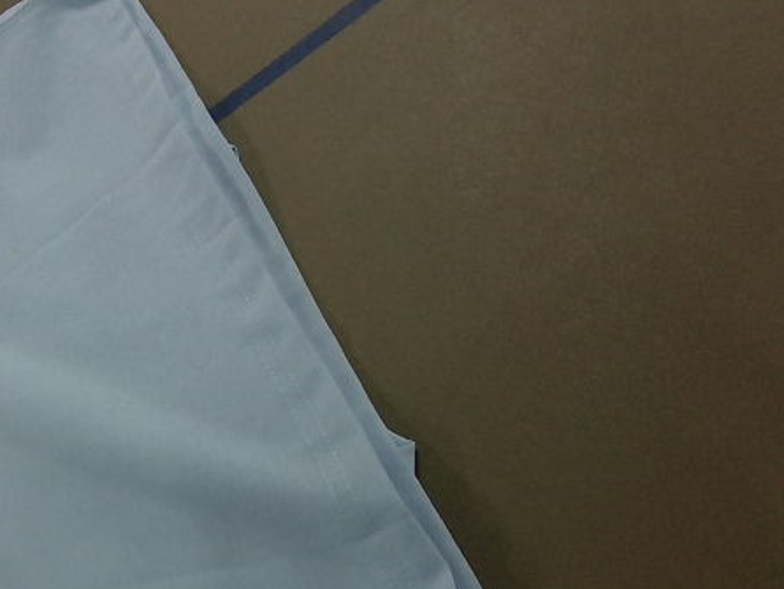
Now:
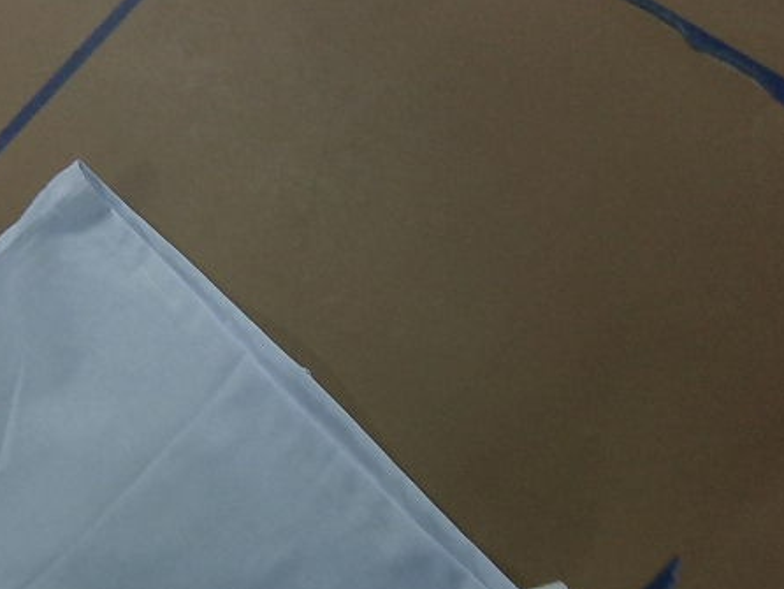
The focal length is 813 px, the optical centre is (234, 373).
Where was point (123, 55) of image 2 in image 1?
[284, 106]
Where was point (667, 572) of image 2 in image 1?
out of view
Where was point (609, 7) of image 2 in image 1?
out of view
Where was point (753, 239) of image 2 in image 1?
out of view
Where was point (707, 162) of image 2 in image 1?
out of view
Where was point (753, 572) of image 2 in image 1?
out of view
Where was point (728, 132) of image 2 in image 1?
out of view
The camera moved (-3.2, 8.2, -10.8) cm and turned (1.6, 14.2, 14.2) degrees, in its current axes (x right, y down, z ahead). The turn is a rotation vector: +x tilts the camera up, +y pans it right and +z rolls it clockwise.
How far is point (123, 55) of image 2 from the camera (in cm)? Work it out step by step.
Same point in image 1: (284, 106)
Lens distortion: small
Corrected for the turn = (284, 106) rotated by (-1.6, -14.2, -14.2) degrees = (17, 145)
Disparity in x = 17 − 123 = -106 px
Pixels from centre = 17 − 234 = -217 px
Depth = (focal length × move right − pixels from centre × move ahead) ÷ disparity = (813 × (-3.2) − (-217) × (-10.8)) ÷ (-106) = (-2601.6 − 2343.6) ÷ (-106) = -4945.2 ÷ (-106) = 46.7 cm
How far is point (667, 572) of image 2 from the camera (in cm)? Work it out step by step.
Same point in image 1: out of view, so can't triangulate
Depth by eye ≈ 31.6 cm
